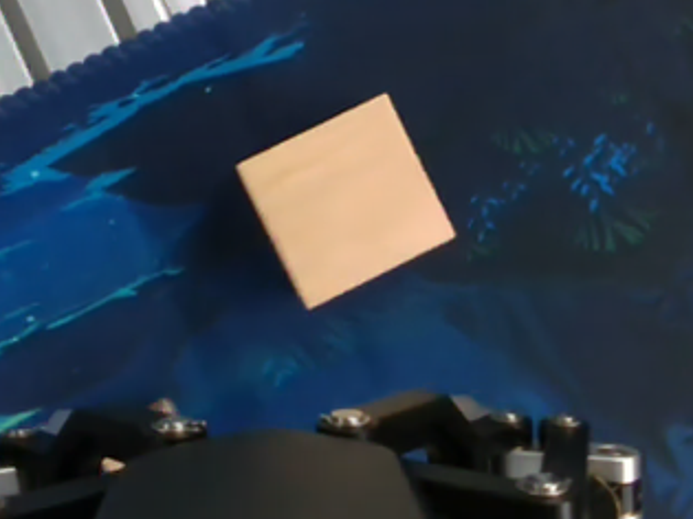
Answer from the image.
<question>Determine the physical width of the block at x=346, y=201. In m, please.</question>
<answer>About 0.06 m across.</answer>
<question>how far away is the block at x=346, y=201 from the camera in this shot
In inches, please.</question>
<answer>Estimated at 14 in.</answer>
